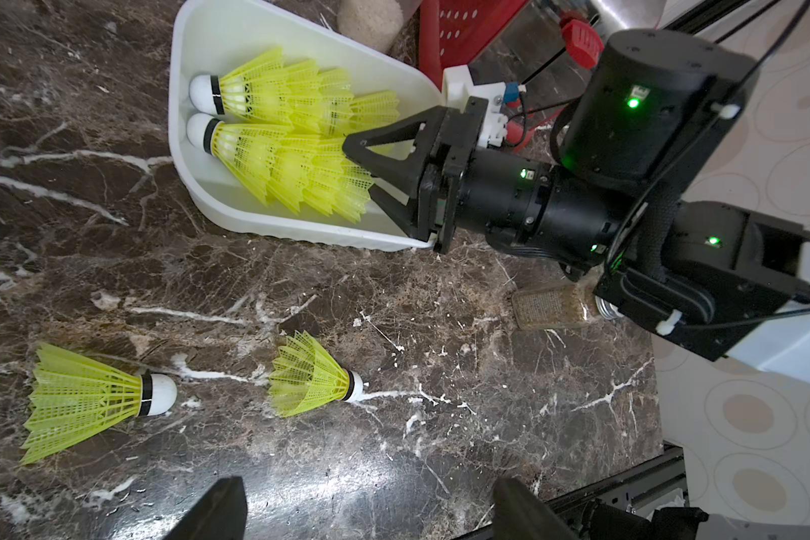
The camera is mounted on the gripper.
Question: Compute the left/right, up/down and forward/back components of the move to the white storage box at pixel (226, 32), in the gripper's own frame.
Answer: 10.8 cm to the left / 14.4 cm up / 25.6 cm forward.

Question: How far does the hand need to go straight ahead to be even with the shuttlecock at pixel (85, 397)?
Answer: Around 9.0 cm.

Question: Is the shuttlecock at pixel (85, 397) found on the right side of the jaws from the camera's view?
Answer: No.

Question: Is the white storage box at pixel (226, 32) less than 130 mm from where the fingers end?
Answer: No.

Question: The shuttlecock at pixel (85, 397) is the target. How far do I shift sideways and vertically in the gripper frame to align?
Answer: 16.4 cm to the left / 4.8 cm down.

